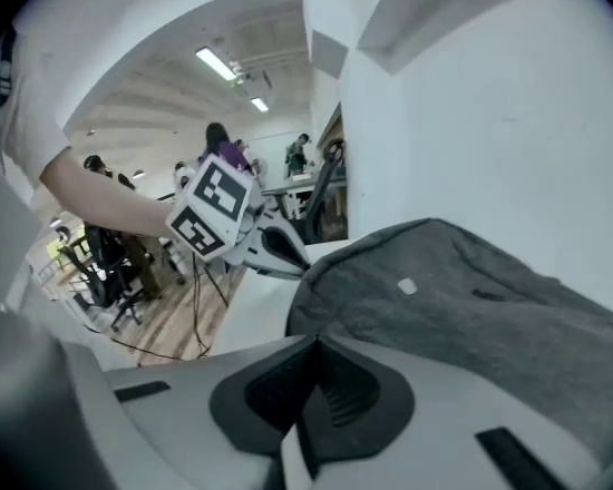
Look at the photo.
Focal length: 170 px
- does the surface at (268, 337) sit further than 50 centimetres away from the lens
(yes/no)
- No
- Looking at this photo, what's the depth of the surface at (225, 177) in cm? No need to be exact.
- About 17 centimetres
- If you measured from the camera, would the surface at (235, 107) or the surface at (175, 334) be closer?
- The surface at (175, 334)
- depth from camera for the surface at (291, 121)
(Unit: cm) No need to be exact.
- About 364 centimetres
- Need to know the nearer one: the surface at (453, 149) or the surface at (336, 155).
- The surface at (453, 149)
